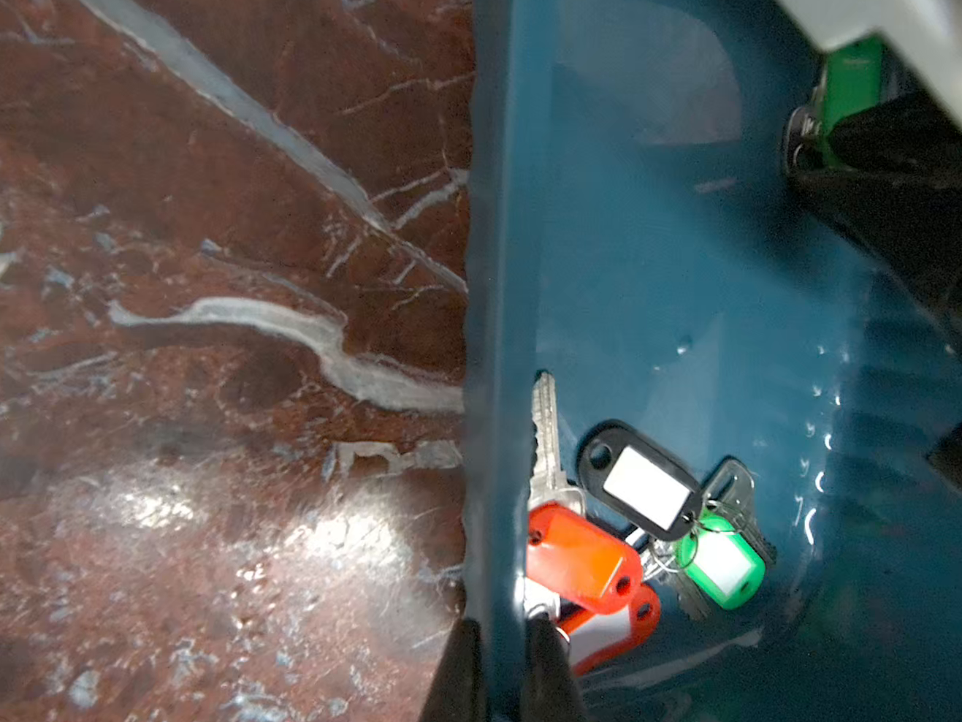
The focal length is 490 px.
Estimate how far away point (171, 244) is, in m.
0.104
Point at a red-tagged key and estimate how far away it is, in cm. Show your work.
Location: (582, 563)
Edge pixels: (559, 594), (598, 528)
Apparent span = √((598 − 559)² + (594 − 528)²) = 77 px
True span ≈ 2.1 cm
Distance from the camera = focal length × true span ÷ apparent span = 490 × 2.1 ÷ 77 = 13.4 cm
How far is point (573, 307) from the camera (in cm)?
13.3
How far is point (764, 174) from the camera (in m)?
0.146
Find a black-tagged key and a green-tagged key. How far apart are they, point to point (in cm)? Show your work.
Black-tagged key: at (631, 474), depth ≈ 14.7 cm
Green-tagged key: at (719, 560), depth ≈ 16.5 cm
Difference across the image ≈ 4.6 cm
Depth difference = 16.5 − 14.7 = 1.8 cm
Total distance = √(difference across the image² + depth difference²) = √(4.6² + 1.8²) = 4.9 cm
